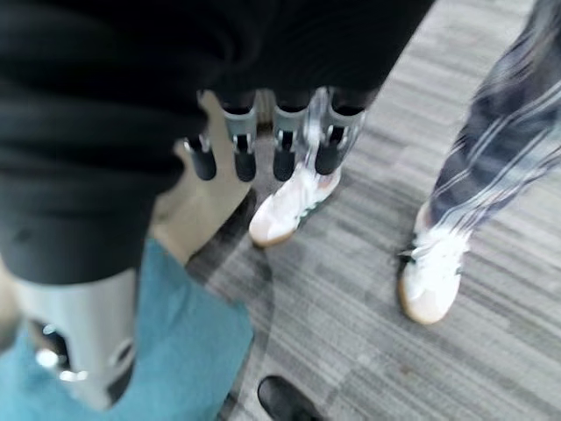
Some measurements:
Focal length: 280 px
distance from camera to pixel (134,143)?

around 52 millimeters

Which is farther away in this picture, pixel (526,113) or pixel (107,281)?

pixel (526,113)

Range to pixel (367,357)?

around 507 millimeters

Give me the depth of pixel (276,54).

around 68 millimeters

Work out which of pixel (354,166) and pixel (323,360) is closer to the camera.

pixel (323,360)

